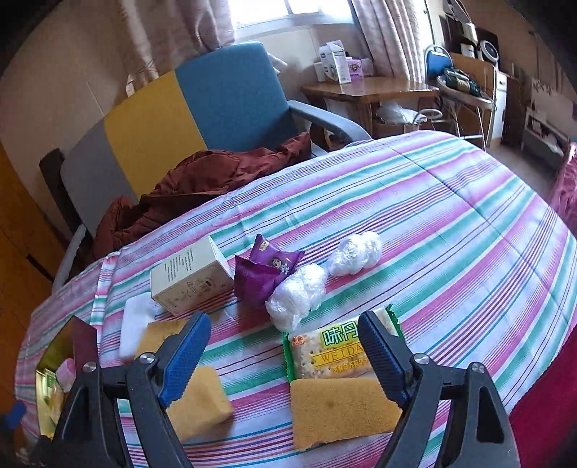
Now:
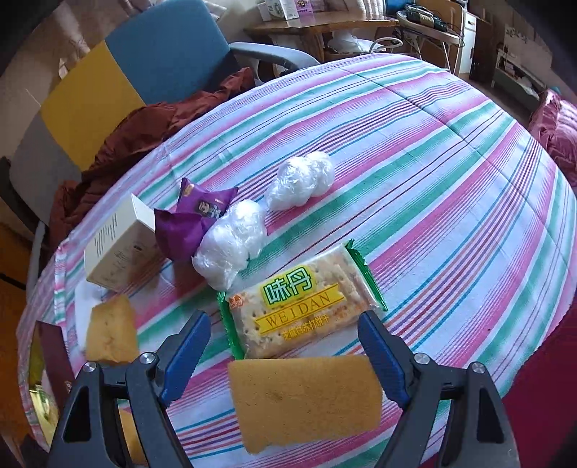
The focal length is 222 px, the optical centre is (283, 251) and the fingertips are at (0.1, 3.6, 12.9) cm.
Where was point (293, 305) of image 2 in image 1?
[343, 348]
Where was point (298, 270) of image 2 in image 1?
[349, 322]
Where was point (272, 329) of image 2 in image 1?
[324, 364]
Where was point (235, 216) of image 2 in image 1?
[306, 276]
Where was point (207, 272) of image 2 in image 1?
[277, 315]
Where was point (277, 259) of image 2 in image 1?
[331, 313]
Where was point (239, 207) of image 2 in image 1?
[308, 269]
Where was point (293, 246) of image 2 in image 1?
[344, 305]
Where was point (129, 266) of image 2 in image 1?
[194, 296]
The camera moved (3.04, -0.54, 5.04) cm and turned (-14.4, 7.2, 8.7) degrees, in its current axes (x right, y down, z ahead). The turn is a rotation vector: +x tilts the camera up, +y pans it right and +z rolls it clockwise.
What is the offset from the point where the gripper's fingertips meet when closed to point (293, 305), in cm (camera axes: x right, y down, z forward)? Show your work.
Match in image 1: (343, 348)
Lens distortion: too large to triangulate
Depth by eye ≈ 13.9 cm
Right of the camera = (x - centre x) * depth / focal length = (293 - 283) * 13.9 / 222 = 0.6 cm
Down from the camera = (y - centre y) * depth / focal length = (305 - 251) * 13.9 / 222 = 3.4 cm
Offset = (right, down, depth) - fingertips = (0.6, 3.4, 13.9) - (0.1, 3.6, 12.9) = (0.5, -0.2, 1.0) cm
Would closing now pinch that exact spot? maybe
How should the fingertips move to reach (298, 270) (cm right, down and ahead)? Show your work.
Match in image 1: (349, 322)
Lens distortion: too large to triangulate
Depth by eye ≈ 14.7 cm
Right of the camera = (x - centre x) * depth / focal length = (298 - 283) * 14.7 / 222 = 1.0 cm
Down from the camera = (y - centre y) * depth / focal length = (270 - 251) * 14.7 / 222 = 1.3 cm
Offset = (right, down, depth) - fingertips = (1.0, 1.3, 14.7) - (0.1, 3.6, 12.9) = (0.9, -2.3, 1.8) cm
Would closing now pinch that exact spot? no
